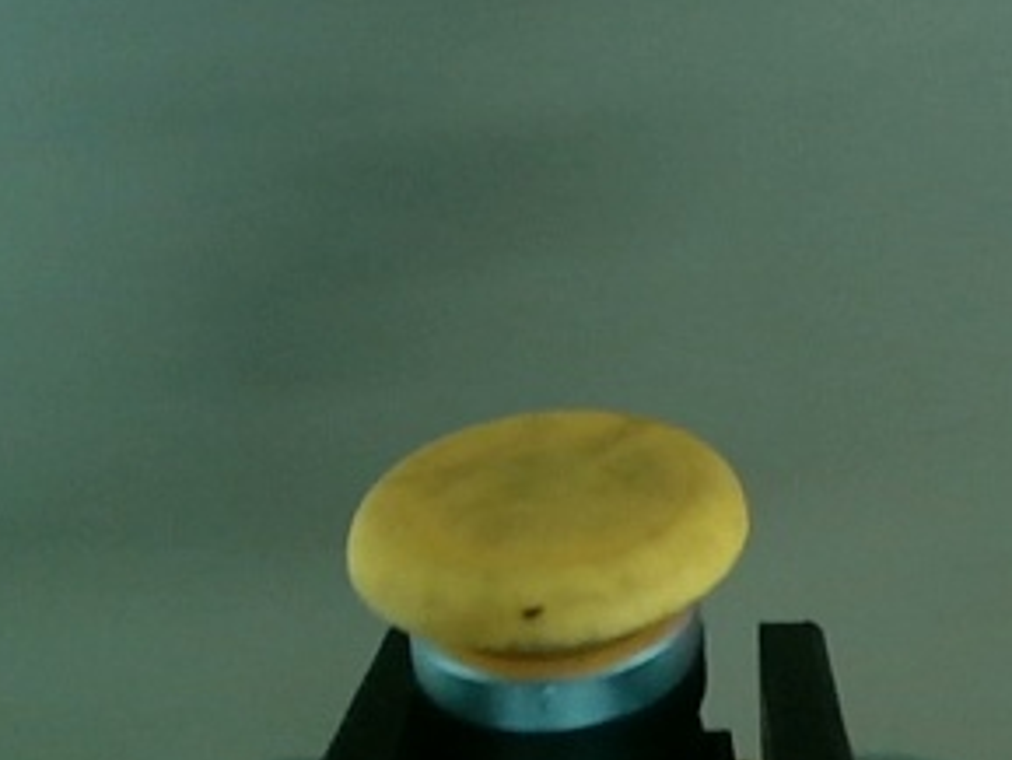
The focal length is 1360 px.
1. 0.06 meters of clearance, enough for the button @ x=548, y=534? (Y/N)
Y
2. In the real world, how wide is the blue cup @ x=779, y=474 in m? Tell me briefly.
I'd need a view that shows the blue cup, and this one doesn't.
